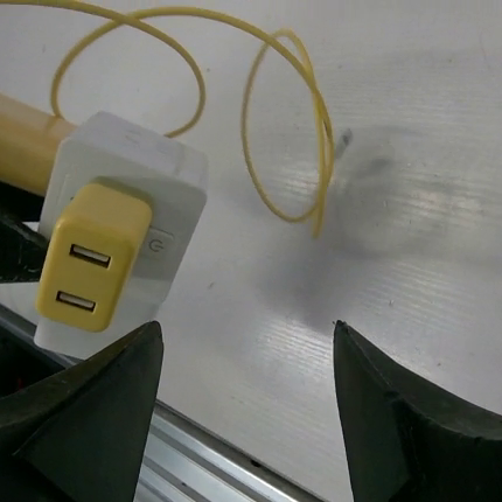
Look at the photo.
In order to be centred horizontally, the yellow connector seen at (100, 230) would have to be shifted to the right.
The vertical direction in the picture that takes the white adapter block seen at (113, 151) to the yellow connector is down.
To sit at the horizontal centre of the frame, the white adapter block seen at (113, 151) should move right.
